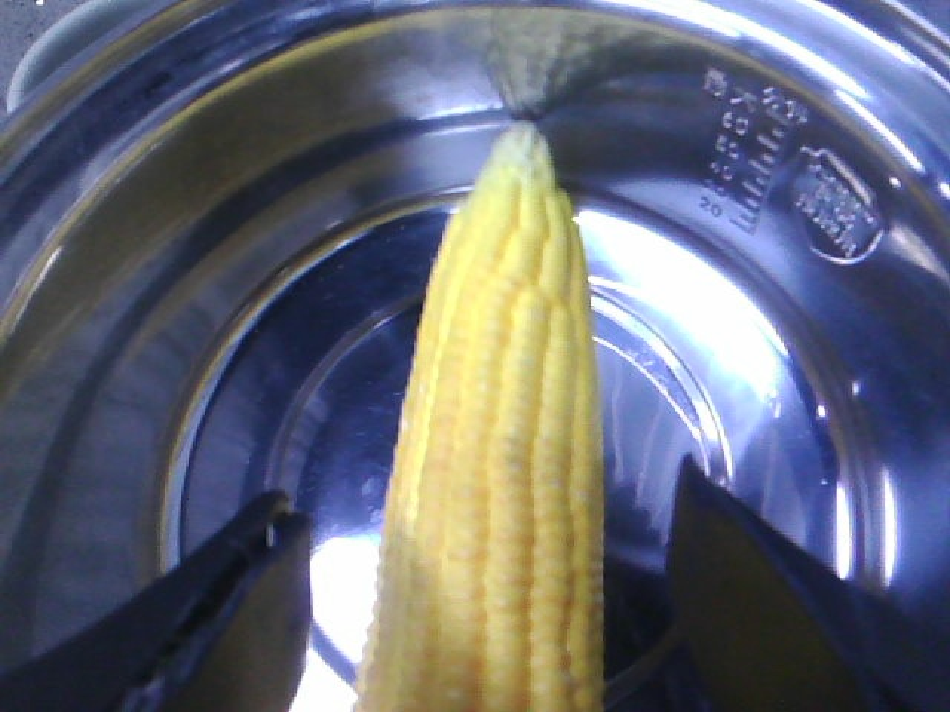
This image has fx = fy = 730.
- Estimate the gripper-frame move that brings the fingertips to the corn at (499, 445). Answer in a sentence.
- For the jaws to reach the corn at (499, 445), they need to travel 0.2 cm right, 0.9 cm up and 1.4 cm forward.
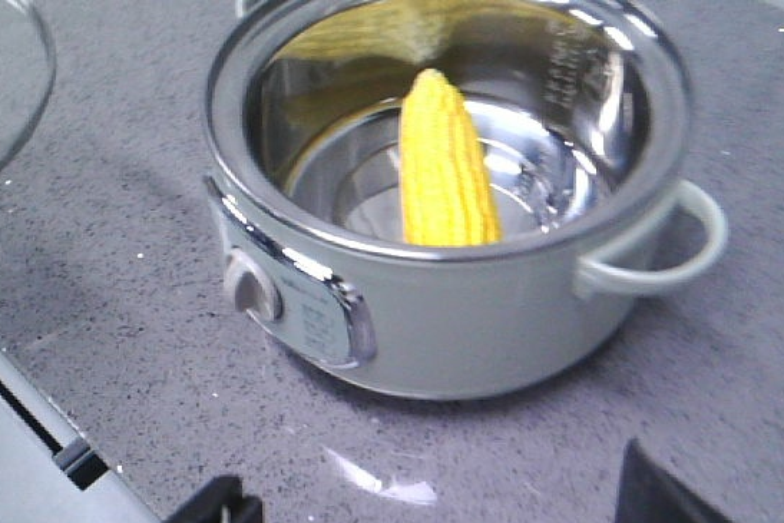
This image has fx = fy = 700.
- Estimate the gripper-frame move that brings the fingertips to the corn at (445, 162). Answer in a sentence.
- For the jaws to reach the corn at (445, 162), they need to travel 0.8 cm right, 2.1 cm up and 28.4 cm forward.
